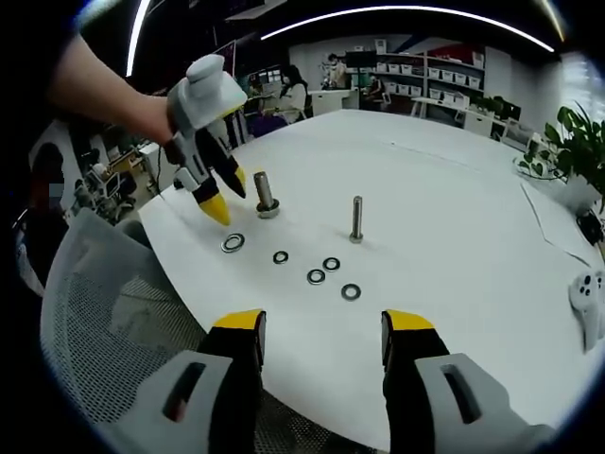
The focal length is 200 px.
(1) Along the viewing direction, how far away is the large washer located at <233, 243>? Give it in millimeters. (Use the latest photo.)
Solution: 260
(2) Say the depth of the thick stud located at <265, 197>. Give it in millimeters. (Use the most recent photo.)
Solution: 279
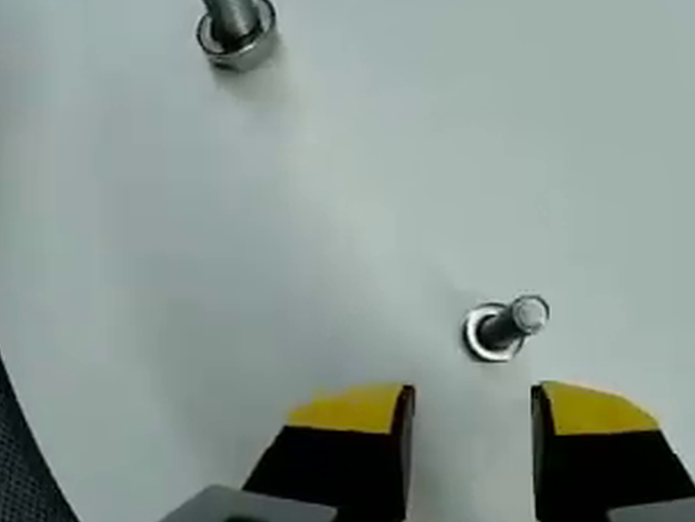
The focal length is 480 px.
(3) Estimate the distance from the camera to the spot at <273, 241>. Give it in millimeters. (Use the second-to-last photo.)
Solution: 255
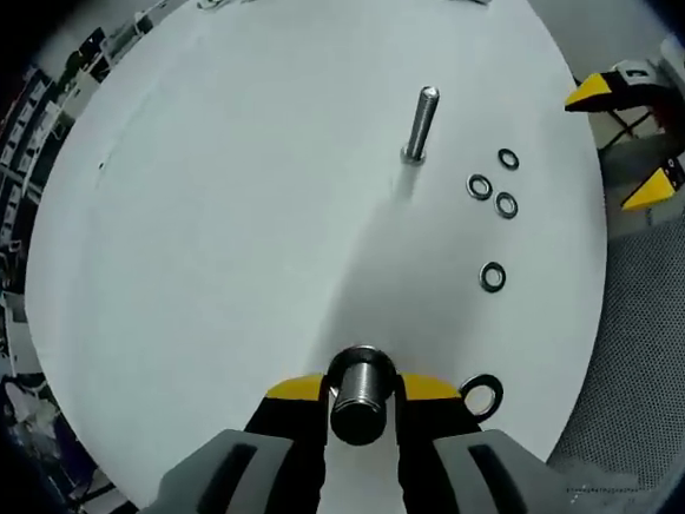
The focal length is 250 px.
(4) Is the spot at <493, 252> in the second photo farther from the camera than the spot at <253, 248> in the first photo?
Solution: no
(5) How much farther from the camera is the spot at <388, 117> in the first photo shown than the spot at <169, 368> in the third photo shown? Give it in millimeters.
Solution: 675
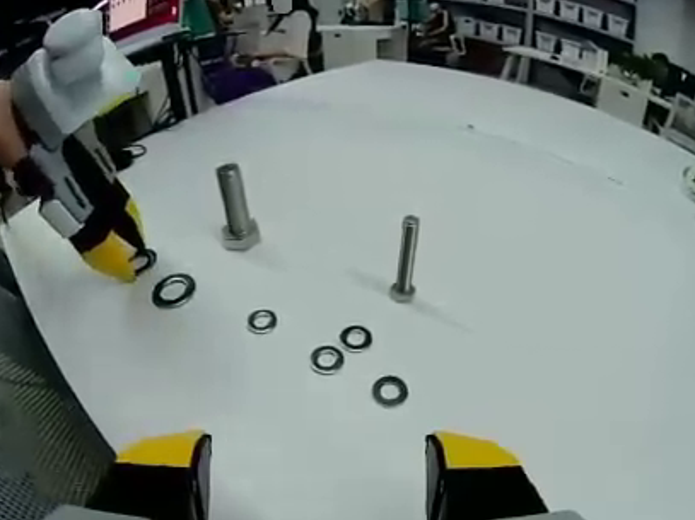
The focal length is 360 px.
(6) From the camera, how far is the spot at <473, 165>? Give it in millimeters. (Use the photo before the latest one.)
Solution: 151
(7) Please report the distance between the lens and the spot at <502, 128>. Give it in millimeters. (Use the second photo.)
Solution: 182
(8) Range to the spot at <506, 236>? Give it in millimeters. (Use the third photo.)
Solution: 140
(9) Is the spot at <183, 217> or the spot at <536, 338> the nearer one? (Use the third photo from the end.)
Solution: spot at <536, 338>
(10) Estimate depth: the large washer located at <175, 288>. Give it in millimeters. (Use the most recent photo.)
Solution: 249
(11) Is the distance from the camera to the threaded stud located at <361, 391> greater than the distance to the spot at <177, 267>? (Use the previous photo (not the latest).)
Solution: no
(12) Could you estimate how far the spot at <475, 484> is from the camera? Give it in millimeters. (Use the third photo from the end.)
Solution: 152
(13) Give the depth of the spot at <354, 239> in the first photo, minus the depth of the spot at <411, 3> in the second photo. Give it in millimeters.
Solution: 36
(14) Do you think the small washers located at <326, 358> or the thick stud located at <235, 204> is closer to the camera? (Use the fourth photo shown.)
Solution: small washers
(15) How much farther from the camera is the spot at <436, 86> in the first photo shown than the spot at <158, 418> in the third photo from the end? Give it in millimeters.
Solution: 3002
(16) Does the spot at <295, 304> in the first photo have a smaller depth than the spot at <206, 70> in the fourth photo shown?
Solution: yes
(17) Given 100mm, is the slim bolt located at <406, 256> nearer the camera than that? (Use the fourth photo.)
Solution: no
